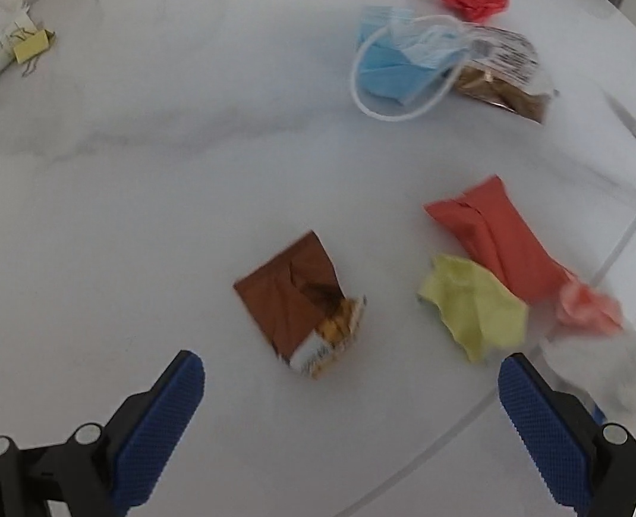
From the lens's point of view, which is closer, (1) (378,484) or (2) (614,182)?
(1) (378,484)

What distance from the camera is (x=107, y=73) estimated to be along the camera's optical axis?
261 mm

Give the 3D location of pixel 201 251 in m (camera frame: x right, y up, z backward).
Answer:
(-0.066, 0.004, -0.199)

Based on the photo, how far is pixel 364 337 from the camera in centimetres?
18.2

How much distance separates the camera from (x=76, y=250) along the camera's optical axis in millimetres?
199

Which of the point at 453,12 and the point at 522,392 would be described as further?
the point at 453,12

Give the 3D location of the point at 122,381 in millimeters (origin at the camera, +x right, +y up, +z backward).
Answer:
(-108, -66, -171)

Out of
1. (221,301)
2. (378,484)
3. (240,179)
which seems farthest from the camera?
(240,179)

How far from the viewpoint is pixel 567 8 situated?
0.34 metres

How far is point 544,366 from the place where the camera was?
0.17m

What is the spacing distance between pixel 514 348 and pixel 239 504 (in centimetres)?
16.9

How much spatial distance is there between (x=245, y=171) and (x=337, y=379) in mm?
133

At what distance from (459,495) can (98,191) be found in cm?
28.5

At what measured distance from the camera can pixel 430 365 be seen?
0.18 m

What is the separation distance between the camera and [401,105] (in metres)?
0.24

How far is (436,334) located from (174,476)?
0.519 feet

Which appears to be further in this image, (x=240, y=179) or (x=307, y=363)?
(x=240, y=179)

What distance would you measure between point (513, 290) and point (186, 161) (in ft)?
0.69

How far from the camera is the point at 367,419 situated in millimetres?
167

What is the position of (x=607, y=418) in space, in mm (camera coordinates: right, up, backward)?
(135, -77, -120)

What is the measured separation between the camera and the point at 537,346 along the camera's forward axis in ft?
0.58

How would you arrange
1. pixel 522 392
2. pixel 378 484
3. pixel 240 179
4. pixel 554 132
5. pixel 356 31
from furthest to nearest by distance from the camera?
pixel 356 31, pixel 554 132, pixel 240 179, pixel 378 484, pixel 522 392
